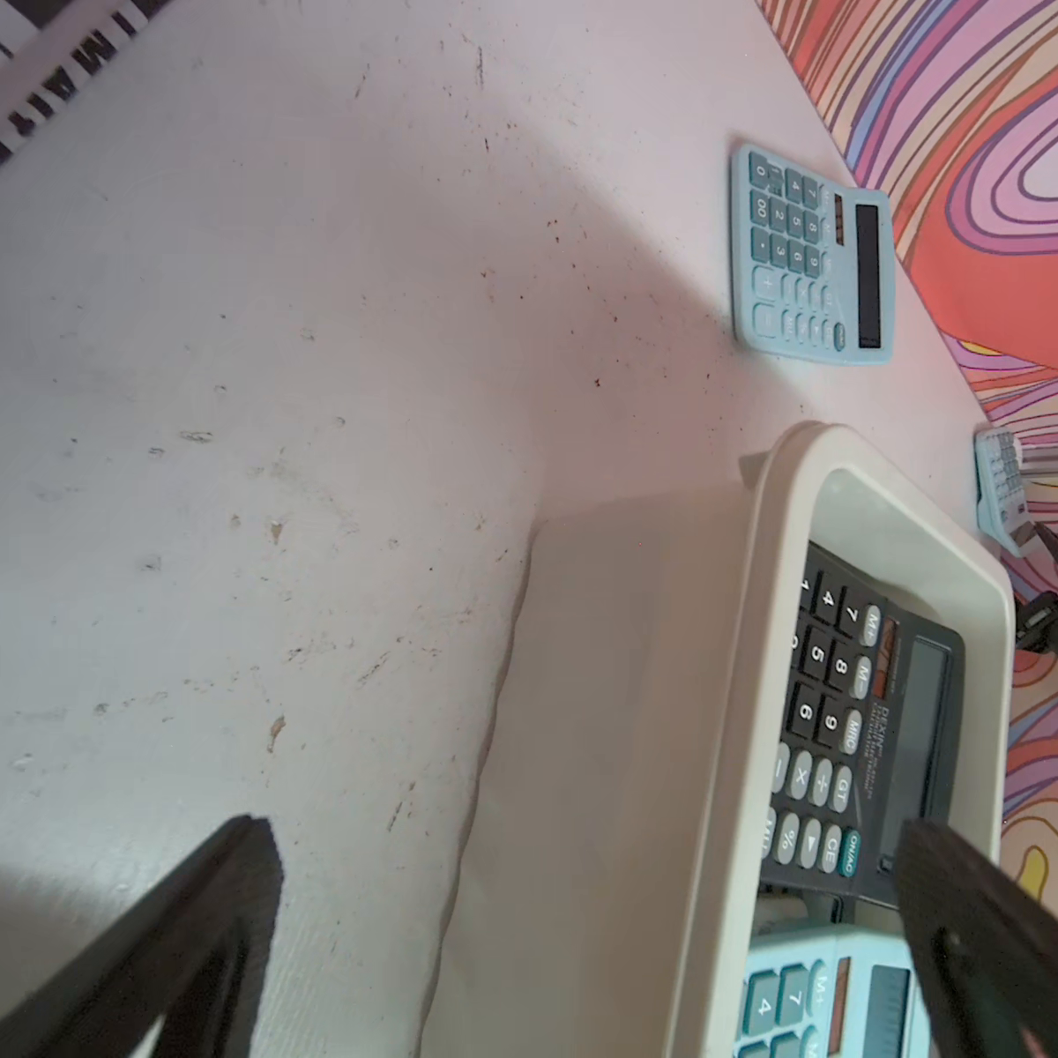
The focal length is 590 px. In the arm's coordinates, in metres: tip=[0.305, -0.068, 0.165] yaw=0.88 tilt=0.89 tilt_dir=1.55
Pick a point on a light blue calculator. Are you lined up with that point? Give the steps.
Light blue calculator: at (810, 229)
Where the gripper would land if lowered vertically: (312, 690)
Error right in the image ≈ 0.298 m
Error up in the image ≈ 0.242 m
Image right, in the arm's axes = (cos(yaw), sin(yaw)) = (cos(0.88), sin(0.88)) = (0.637, 0.771)
Image up, in the arm's axes = (-sin(yaw), cos(yaw)) = (-0.771, 0.637)
Move = error right × image right + error up × image up = 0.298 × (0.637, 0.771) + 0.242 × (-0.771, 0.637) = (0.003, 0.384) m
New position = tip + move = (0.305, -0.068) + (0.003, 0.384) = (0.308, 0.316) m
Distance to move = √(0.003² + 0.384²) = 0.384 m
Lined up (within 0.02 m)? 0.384 ≥ 0.02, so no
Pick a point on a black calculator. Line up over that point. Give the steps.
Black calculator: at (863, 769)
Where the gripper would land if lowered vertically: (312, 690)
Error right in the image ≈ 0.185 m
Error up in the image ≈ -0.043 m
Image right, in the arm's axes = (cos(yaw), sin(yaw)) = (cos(0.88), sin(0.88)) = (0.637, 0.771)
Image up, in the arm's axes = (-sin(yaw), cos(yaw)) = (-0.771, 0.637)
Move = error right × image right + error up × image up = 0.185 × (0.637, 0.771) + (-0.043) × (-0.771, 0.637) = (0.151, 0.115) m
New position = tip + move = (0.305, -0.068) + (0.151, 0.115) = (0.456, 0.047) m
Distance to move = √(0.151² + 0.115²) = 0.190 m
Lined up to begin with (within 0.02 m)? 0.190 ≥ 0.02, so no
